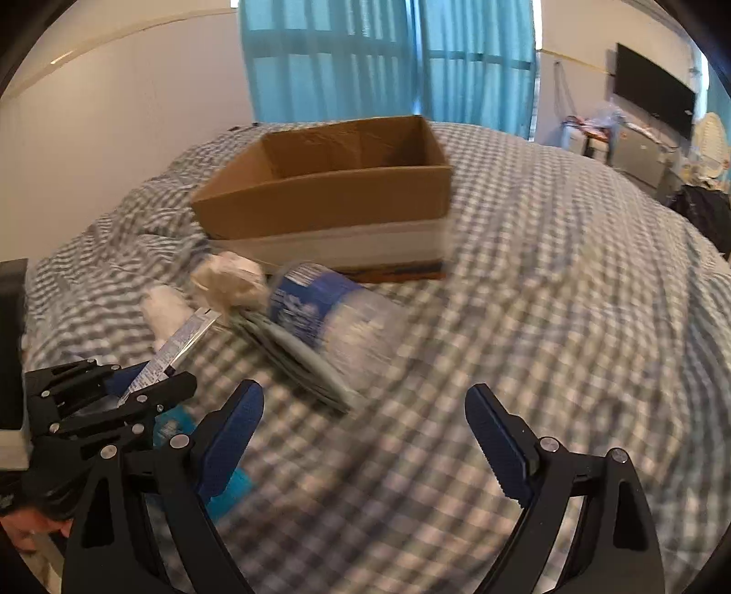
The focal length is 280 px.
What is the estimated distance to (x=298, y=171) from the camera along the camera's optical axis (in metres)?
0.345

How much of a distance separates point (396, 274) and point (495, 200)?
7.76 inches

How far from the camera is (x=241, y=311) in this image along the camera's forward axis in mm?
196

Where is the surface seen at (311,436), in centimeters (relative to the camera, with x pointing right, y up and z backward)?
(-3.4, -8.3, -16.6)

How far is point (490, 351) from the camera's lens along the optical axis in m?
0.184

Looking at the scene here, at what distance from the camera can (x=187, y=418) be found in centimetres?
16.8

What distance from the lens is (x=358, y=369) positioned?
16.4cm

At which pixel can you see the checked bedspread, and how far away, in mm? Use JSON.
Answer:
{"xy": [548, 320], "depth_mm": 189}

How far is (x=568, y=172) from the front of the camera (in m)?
0.327

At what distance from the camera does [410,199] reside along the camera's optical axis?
0.618ft

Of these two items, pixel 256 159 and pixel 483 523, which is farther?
pixel 256 159

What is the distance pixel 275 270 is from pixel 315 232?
0.191ft

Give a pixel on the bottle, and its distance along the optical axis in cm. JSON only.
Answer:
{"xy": [333, 315], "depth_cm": 16.2}

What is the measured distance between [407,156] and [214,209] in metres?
0.246

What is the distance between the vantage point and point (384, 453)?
15.0cm

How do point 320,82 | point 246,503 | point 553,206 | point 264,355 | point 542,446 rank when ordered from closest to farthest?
point 542,446 < point 246,503 < point 264,355 < point 553,206 < point 320,82

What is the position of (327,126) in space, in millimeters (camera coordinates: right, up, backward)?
(-47, 226, -300)

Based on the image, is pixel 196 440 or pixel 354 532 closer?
pixel 196 440

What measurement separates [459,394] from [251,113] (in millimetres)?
995
